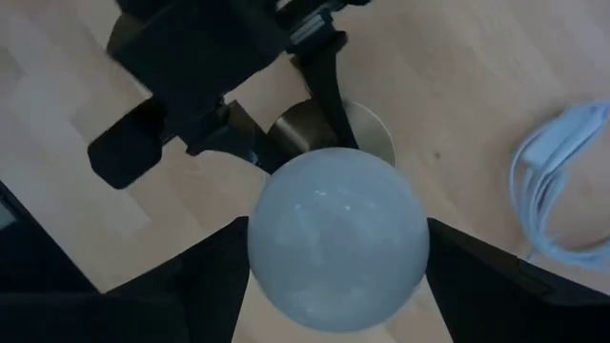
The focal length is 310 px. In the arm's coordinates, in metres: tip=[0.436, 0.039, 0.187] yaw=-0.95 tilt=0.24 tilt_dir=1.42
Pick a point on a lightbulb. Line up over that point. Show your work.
Lightbulb: pixel (335, 237)
Spot straight below the gripper: (337, 225)
Offset right in the image ≈ 0.000 m
Offset up in the image ≈ 0.002 m
Image right, in the arm's axes = (cos(yaw), sin(yaw)) = (cos(-0.95), sin(-0.95)) = (0.582, -0.813)
Image up, in the arm's axes = (-sin(yaw), cos(yaw)) = (0.813, 0.582)
Move = offset right × image right + offset up × image up = 0.000 × (0.582, -0.813) + 0.002 × (0.813, 0.582) = (0.002, 0.001) m
Target = tip + move = (0.436, 0.039) + (0.002, 0.001) = (0.438, 0.040) m
Distance to move = √(0.002² + 0.001²) = 0.002 m
Already lined up (within 0.02 m)? 0.002 < 0.02, so yes
